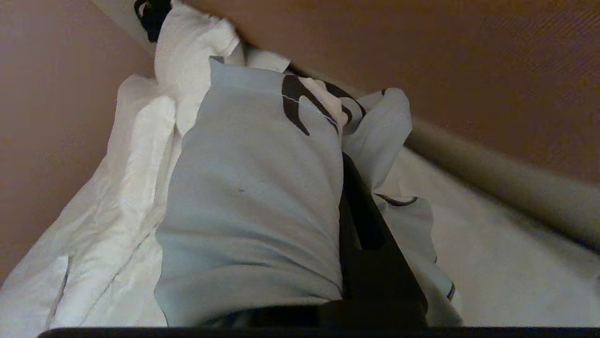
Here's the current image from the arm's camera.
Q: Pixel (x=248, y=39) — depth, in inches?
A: 35.5 inches
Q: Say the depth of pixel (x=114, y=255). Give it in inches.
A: 43.9 inches
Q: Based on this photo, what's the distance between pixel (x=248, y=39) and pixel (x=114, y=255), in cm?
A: 91.8 centimeters
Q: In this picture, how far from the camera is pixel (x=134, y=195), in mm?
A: 1009 millimeters
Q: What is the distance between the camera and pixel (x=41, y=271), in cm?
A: 124.2 centimeters
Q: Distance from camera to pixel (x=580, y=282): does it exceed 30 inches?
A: no
